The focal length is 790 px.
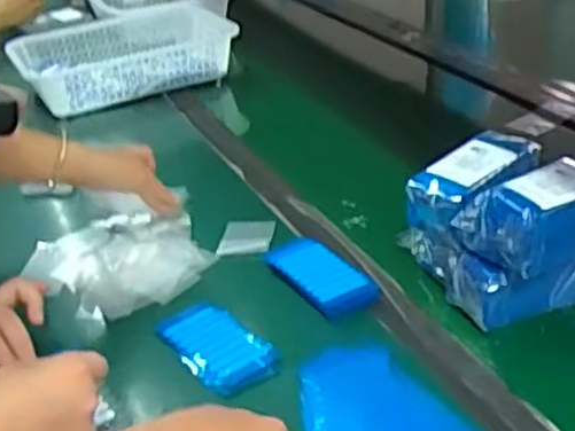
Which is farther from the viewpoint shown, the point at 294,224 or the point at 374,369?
the point at 294,224

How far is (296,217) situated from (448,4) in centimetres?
157.6

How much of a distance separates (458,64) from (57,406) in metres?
1.103

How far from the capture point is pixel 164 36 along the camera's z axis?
1.525 meters

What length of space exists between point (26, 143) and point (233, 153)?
1.175ft

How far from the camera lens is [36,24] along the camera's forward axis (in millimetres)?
1845

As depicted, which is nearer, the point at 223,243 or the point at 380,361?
the point at 380,361

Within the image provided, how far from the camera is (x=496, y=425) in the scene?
0.582m

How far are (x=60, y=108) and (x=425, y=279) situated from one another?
28.53 inches

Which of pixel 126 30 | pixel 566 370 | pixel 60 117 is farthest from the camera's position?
pixel 126 30

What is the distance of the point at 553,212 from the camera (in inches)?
25.23

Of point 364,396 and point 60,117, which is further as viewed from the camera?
point 60,117

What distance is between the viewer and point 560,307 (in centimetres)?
71.1

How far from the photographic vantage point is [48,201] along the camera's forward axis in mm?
1029

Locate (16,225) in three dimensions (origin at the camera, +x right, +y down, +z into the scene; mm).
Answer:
(-336, 12, 981)

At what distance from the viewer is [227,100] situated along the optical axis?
4.496 feet

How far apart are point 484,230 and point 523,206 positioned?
0.042m

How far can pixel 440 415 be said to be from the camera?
596 mm

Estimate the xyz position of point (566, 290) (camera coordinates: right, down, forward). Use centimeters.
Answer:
(25.3, 6.8, 71.0)

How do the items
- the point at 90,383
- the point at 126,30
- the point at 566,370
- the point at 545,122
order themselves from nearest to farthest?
the point at 90,383
the point at 566,370
the point at 545,122
the point at 126,30

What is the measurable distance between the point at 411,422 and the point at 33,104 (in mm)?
917

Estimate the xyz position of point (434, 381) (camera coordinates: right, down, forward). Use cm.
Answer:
(11.8, 13.3, 63.0)

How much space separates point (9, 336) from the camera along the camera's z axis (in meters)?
0.677
